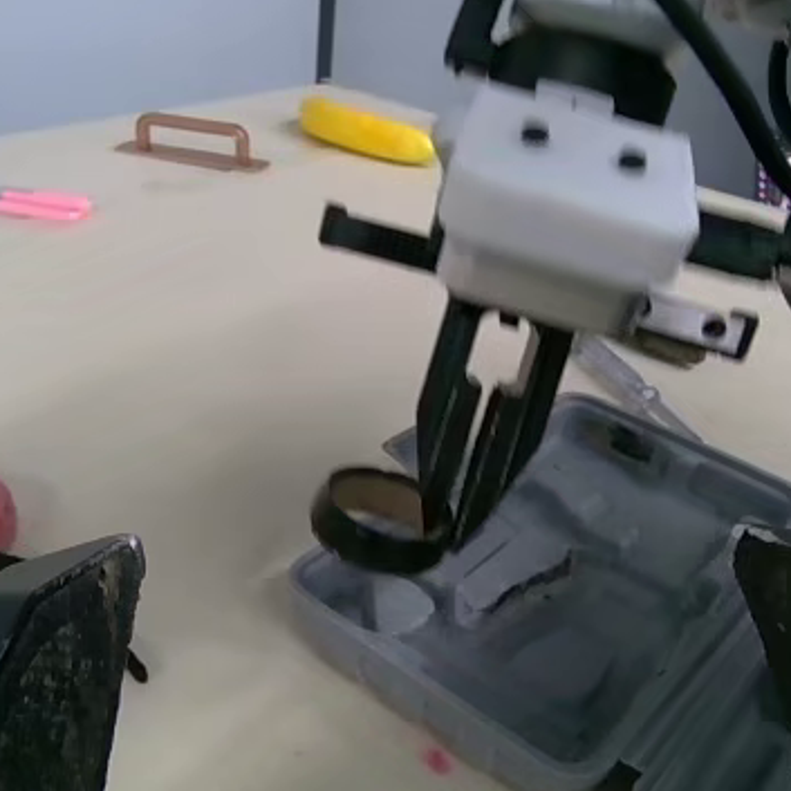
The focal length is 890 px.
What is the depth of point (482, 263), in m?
0.172
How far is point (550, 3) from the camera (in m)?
0.204
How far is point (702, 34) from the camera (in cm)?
20.1
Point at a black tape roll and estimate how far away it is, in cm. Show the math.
Location: (343, 532)
Endpoints: (312, 507), (450, 535)
Span in the image = sqrt((450 - 312)**2 + (535 - 507)**2) = 141 px
Actual span ~ 4.2 cm
Depth = focal length * actual span / span in the image = 890 * 4.2 / 141 = 26.5 cm
